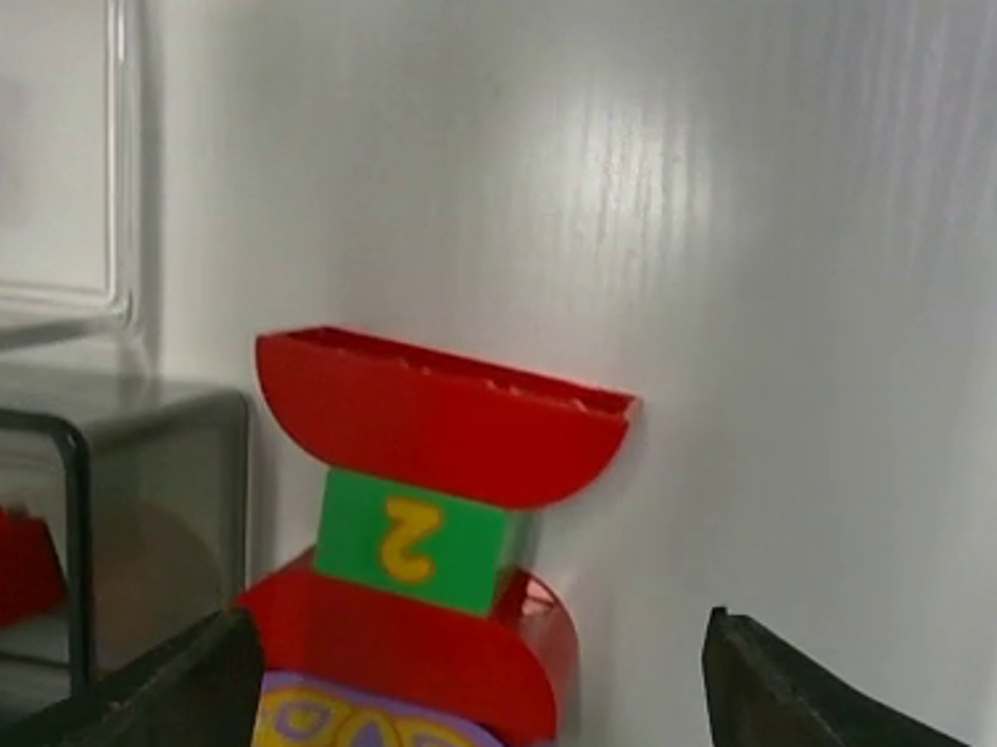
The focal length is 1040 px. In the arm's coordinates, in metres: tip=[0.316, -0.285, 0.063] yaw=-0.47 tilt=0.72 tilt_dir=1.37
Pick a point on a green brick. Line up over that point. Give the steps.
Green brick: pixel (404, 539)
Where the gripper would land: (551, 559)
Gap right in the image: about -0.019 m
Gap up in the image: about 0.009 m
Image right, in the arm's axes = (cos(yaw), sin(yaw)) = (cos(-0.47), sin(-0.47)) = (0.892, -0.453)
Image up, in the arm's axes = (-sin(yaw), cos(yaw)) = (0.453, 0.892)
Move = gap right * image right + gap up * image up = -0.019 * (0.892, -0.453) + 0.009 * (0.453, 0.892) = (-0.013, 0.017) m
Goal = tip + move = (0.316, -0.285) + (-0.013, 0.017) = (0.303, -0.268) m
Length of the move = sqrt((-0.013)^2 + 0.017^2) = 0.021 m
Lined up to begin with (within 0.02 m)? 0.021 >= 0.02, so no
